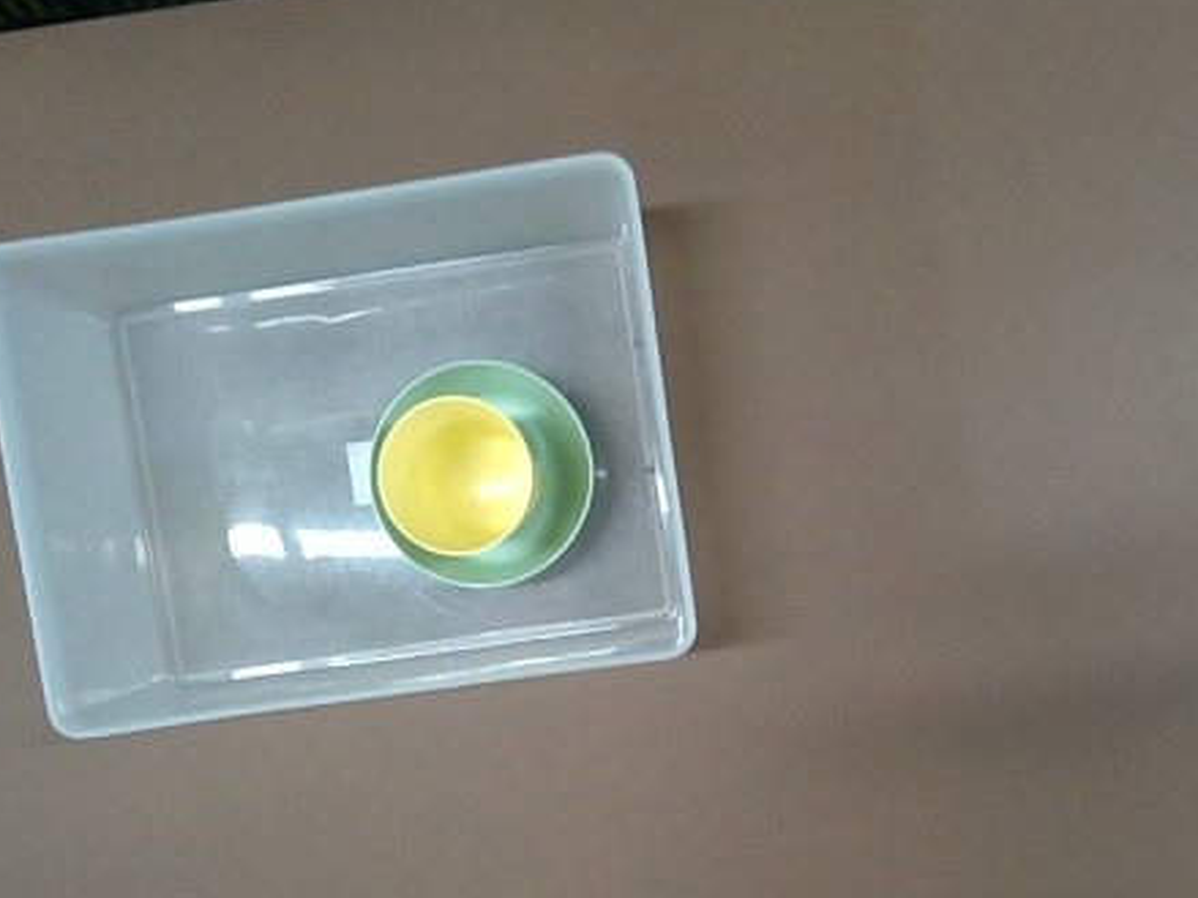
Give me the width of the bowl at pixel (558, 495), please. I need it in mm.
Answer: Roughly 113 mm
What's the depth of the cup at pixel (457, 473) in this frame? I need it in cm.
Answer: Roughly 53.9 cm
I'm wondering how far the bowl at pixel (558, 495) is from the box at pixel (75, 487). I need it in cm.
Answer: Roughly 25.5 cm
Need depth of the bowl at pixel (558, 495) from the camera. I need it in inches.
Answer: Roughly 21.8 in
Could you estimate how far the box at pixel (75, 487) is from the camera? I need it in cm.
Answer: Roughly 55.2 cm
